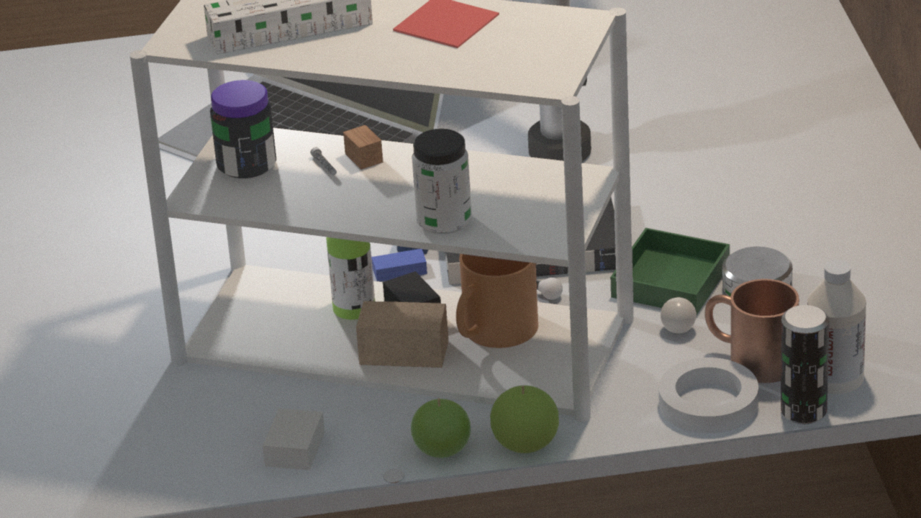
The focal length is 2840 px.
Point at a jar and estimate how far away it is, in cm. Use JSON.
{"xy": [441, 181], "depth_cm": 316.9}
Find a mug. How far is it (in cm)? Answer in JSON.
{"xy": [497, 301], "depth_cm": 334.3}
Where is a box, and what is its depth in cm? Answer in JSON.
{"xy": [279, 20], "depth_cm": 316.6}
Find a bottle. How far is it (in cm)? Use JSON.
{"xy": [842, 326], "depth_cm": 323.0}
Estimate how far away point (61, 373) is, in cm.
340.0
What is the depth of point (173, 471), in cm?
322.8
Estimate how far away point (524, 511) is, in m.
4.157
